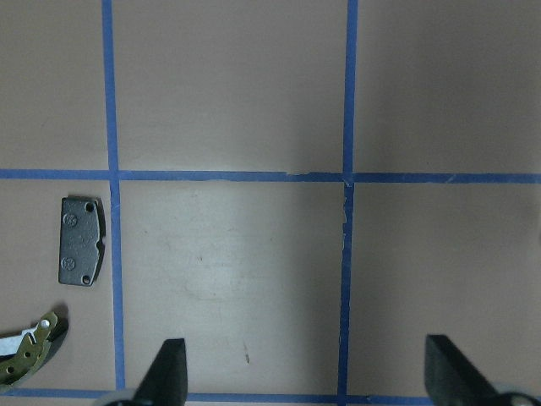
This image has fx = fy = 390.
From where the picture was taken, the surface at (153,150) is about 0.397 meters away.
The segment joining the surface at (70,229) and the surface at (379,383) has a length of 0.362 meters.
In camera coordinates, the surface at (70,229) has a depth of 0.397 meters.
